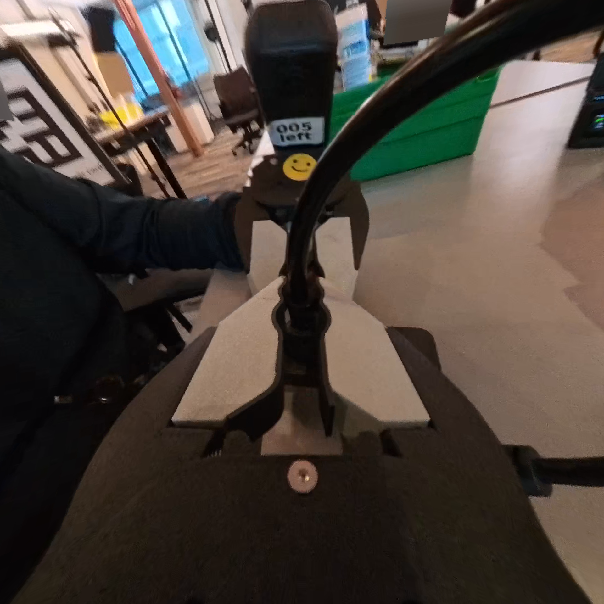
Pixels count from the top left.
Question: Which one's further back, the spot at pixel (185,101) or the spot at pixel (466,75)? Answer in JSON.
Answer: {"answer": "spot at pixel (185,101)"}

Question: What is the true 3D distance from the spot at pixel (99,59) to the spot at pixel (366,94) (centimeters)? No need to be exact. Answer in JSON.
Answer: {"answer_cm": 216}

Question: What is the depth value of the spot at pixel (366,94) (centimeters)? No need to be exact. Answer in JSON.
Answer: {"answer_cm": 50}

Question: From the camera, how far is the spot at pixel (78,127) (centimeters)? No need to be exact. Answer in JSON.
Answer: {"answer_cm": 60}

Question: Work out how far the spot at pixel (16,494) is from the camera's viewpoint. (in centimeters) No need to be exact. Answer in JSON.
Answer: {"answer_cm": 22}

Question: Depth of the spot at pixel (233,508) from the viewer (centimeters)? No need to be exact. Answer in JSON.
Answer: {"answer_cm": 5}

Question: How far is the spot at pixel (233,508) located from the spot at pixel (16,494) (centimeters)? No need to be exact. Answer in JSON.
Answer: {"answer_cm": 32}

